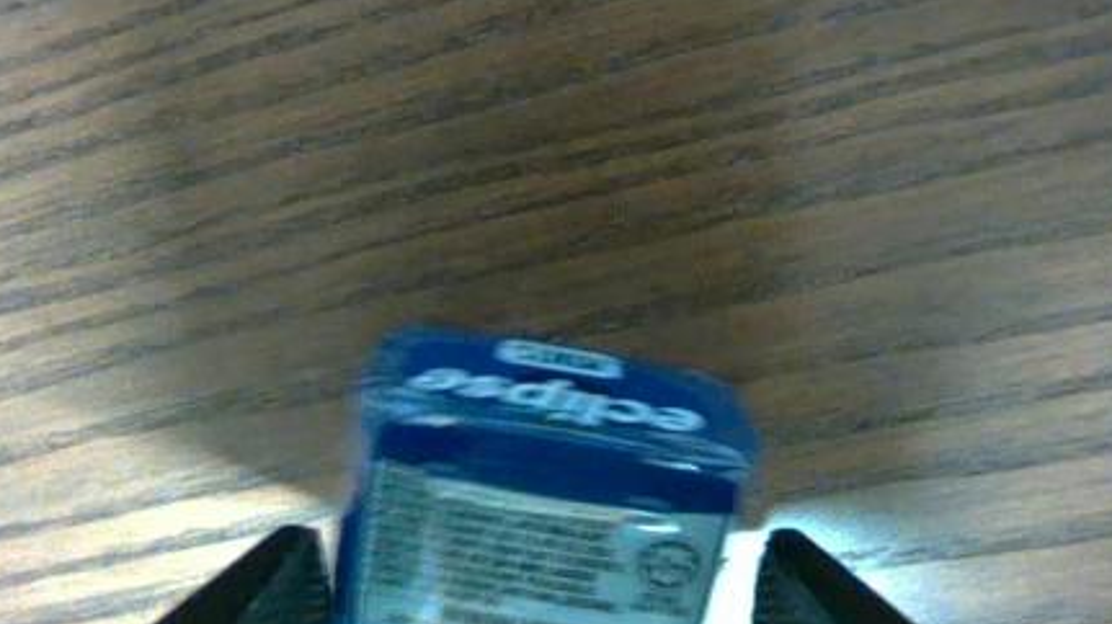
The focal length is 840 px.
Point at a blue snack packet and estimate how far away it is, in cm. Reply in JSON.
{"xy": [558, 462], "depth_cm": 7.9}
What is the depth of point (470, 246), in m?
0.099
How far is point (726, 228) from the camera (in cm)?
9.6
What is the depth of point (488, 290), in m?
0.100
